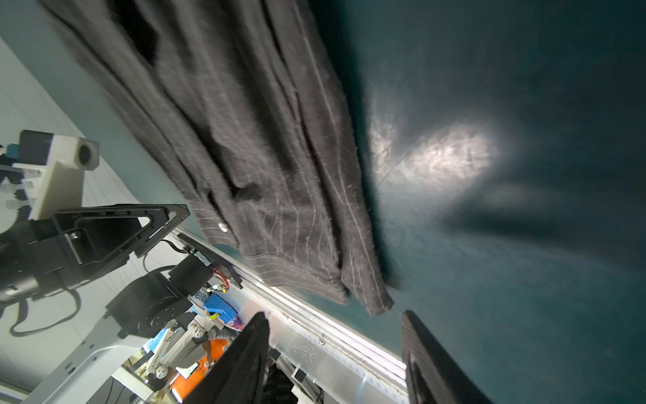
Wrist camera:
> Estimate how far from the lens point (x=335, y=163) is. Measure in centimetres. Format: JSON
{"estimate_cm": 10.4}
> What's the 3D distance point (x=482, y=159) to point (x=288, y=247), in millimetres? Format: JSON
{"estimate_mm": 128}
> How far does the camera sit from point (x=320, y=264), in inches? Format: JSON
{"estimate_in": 6.1}
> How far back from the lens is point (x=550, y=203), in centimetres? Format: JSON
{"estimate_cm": 7.6}
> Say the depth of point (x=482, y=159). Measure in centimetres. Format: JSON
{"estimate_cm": 8.0}
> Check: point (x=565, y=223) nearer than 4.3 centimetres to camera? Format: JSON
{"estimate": false}
